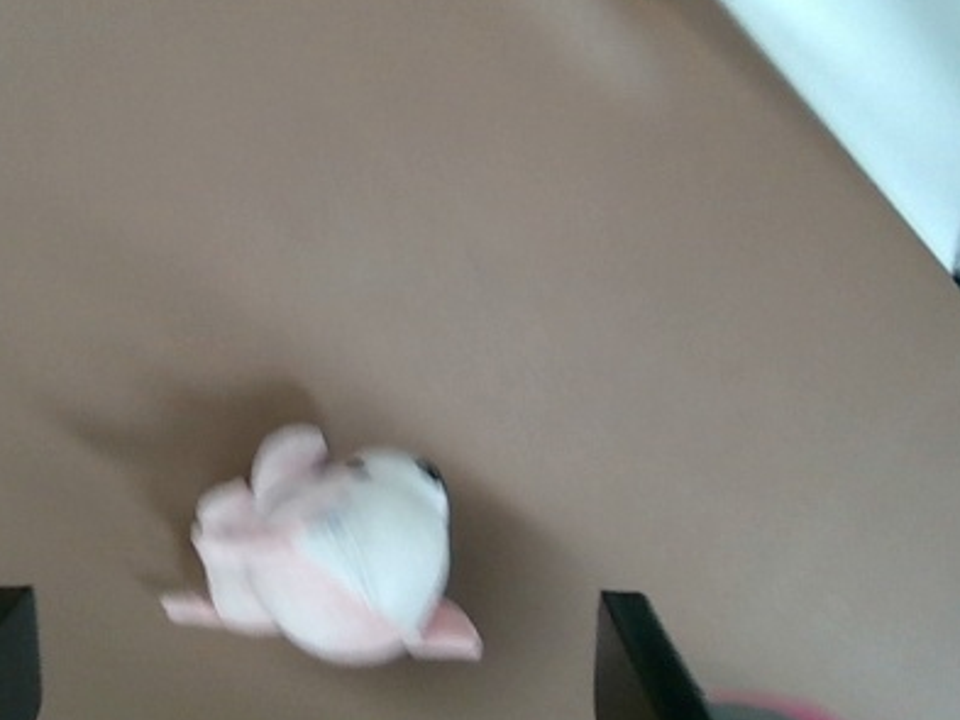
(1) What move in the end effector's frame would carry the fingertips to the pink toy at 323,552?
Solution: left: 1.5 cm; down: 8.8 cm; forward: 27.9 cm
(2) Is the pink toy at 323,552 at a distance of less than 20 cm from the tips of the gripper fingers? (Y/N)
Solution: N
